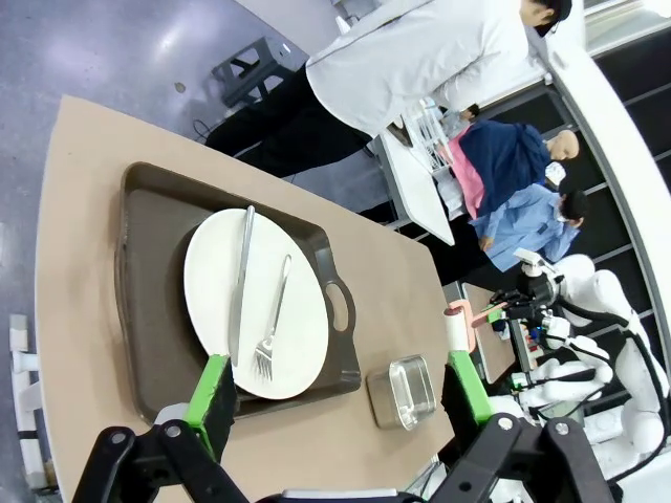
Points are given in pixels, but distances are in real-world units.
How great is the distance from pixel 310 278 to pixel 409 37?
0.739 m

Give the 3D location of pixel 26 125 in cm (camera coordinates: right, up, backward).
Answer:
(-109.0, 46.8, -97.0)

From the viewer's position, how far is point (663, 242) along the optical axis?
306.8 centimetres

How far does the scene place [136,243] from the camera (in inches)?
14.71

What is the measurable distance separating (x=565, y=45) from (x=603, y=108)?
2.981 ft

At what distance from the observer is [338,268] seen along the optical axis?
71.6 cm

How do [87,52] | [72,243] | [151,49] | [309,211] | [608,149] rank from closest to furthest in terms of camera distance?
[72,243] → [309,211] → [87,52] → [151,49] → [608,149]

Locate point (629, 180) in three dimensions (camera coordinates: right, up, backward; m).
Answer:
(3.348, 0.871, -3.348)

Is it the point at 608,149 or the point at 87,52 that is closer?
the point at 87,52

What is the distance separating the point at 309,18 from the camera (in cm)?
327.4

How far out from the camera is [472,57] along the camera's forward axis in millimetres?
892

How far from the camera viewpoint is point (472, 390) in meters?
0.109

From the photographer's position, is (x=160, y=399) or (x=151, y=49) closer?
(x=160, y=399)

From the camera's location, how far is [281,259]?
21.93 inches

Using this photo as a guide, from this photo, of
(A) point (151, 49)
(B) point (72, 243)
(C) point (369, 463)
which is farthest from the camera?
(A) point (151, 49)

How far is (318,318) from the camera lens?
570mm

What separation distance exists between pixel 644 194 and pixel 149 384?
15.588 feet

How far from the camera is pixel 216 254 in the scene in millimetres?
450

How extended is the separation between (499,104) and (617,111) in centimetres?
159.6

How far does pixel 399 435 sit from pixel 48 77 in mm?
1698

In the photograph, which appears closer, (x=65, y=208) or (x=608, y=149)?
(x=65, y=208)

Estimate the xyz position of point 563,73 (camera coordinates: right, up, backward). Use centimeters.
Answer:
(288.0, 231.2, -379.8)

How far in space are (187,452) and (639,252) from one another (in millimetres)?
4768
